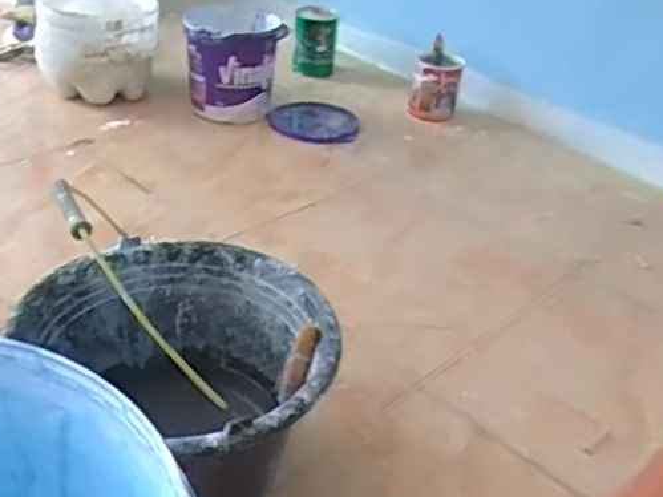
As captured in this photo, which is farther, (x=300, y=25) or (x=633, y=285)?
(x=300, y=25)

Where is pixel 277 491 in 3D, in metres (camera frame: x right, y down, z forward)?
(-0.057, 0.254, 0.811)

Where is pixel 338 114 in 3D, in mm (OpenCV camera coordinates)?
(13, -268, 1542)

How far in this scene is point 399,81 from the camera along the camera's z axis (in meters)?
1.780

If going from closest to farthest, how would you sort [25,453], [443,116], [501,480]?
[25,453] < [501,480] < [443,116]

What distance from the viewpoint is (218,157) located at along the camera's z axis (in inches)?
53.03

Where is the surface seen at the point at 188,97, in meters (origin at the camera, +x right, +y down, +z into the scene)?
(-0.291, -0.306, 1.564)

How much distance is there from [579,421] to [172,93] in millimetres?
1050

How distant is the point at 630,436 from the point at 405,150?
0.709 m

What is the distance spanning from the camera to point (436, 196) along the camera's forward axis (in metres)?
1.423

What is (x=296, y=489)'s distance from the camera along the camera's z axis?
818 millimetres

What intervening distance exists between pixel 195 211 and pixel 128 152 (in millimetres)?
224

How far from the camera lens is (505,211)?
1.427 metres

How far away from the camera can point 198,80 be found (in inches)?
58.82

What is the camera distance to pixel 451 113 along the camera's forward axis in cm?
160.4

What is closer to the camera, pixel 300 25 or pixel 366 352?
pixel 366 352

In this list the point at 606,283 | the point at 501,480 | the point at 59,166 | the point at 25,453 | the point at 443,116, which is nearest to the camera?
the point at 25,453

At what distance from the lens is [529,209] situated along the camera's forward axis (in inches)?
55.67

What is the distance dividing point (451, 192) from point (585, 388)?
53.2cm

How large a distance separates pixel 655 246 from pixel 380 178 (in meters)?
0.495

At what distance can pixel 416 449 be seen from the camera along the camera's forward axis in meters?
0.854

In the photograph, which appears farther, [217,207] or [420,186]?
[420,186]

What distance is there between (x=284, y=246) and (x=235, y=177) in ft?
0.713
